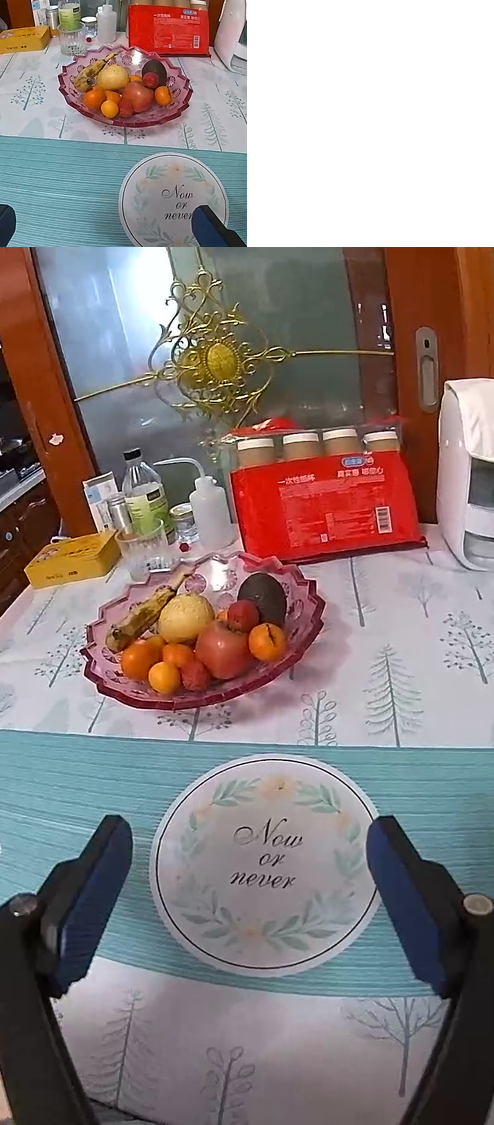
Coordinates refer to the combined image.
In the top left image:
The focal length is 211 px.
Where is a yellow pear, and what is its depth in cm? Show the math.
Pixel: (112, 75)
Opposite edges: (96, 76), (129, 78)
Apparent size = √((129 - 96)² + (78 - 76)²) = 33 px
Real size ≈ 6.9 cm
Distance from the camera = focal length · real size / apparent size = 211 · 6.9 / 33 = 44.1 cm
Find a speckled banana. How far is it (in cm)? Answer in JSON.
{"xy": [90, 73], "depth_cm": 43.0}
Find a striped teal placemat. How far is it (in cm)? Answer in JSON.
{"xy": [33, 182], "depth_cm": 35.0}
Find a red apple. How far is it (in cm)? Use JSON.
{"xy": [138, 95], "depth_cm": 40.5}
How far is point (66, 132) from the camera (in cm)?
41.3
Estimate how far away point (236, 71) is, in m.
0.569
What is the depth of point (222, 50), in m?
0.569
